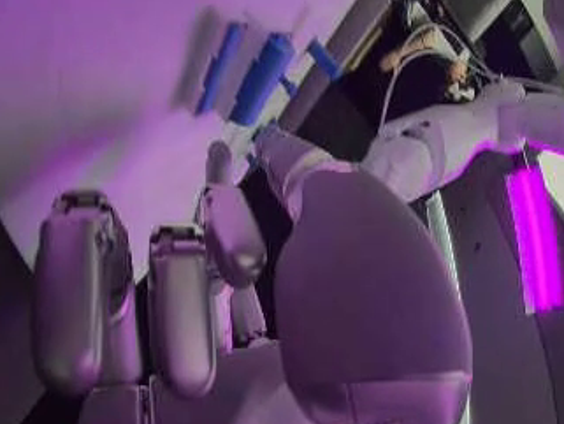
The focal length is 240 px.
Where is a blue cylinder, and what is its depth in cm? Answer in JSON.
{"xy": [266, 74], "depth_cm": 14.9}
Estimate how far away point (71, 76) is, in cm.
6.3
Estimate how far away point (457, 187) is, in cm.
258.7
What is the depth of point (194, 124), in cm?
16.9
